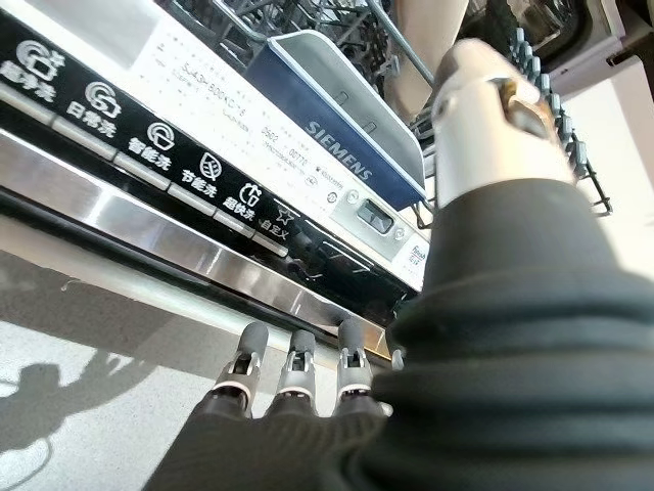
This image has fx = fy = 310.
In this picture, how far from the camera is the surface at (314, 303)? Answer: roughly 0.142 m
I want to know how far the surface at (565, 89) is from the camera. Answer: roughly 0.424 m
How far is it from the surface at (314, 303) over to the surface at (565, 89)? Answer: roughly 0.499 m
